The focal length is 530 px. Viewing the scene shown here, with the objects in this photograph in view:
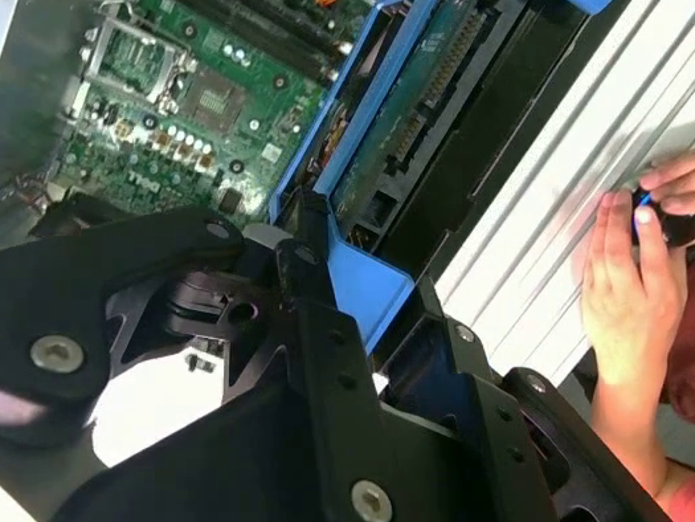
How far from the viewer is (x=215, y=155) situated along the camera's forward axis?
1.378 ft

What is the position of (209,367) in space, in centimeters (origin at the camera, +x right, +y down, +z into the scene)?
(-8.5, 6.6, 32.0)

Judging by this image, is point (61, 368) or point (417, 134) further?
point (417, 134)

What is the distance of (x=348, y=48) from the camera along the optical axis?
0.38m

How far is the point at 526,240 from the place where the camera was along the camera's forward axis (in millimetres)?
510

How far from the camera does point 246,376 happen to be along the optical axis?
0.324 feet

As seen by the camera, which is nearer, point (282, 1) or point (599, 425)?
point (282, 1)

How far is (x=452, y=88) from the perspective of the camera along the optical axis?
4.84 inches

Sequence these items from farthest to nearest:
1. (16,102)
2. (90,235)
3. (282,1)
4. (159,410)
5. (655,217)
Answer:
(159,410)
(655,217)
(282,1)
(16,102)
(90,235)

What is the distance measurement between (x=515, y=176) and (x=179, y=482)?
468mm

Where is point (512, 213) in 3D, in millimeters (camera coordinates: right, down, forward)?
(153, -43, 498)

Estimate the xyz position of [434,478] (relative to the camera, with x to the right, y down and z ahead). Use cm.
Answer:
(1.3, 3.3, 8.0)

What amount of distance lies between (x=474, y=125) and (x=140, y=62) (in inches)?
13.37

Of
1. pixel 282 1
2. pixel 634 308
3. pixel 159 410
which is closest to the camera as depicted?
pixel 282 1

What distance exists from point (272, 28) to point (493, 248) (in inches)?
10.99

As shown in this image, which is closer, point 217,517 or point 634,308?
point 217,517

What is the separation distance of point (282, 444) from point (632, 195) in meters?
0.49

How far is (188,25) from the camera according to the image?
15.02 inches

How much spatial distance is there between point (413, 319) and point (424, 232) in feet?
0.07

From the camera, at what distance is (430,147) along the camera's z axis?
0.417 feet

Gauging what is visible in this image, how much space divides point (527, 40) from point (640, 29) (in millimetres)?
412

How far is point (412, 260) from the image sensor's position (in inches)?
5.19

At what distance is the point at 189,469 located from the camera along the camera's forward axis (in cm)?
6.3
